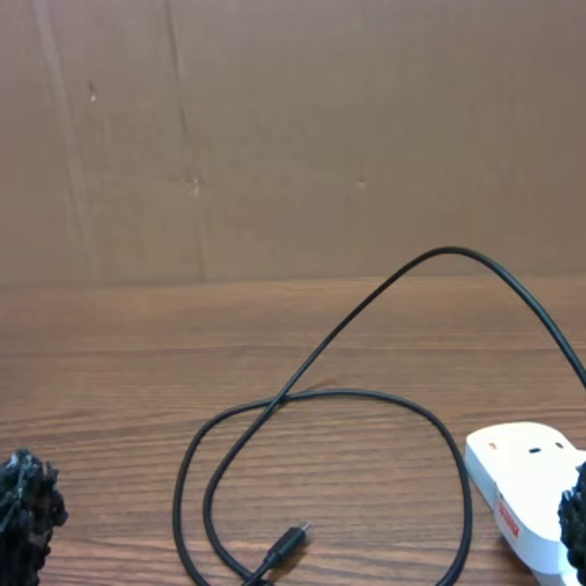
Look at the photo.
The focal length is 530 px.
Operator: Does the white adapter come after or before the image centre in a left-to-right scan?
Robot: after
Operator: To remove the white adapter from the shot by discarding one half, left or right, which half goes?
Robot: right
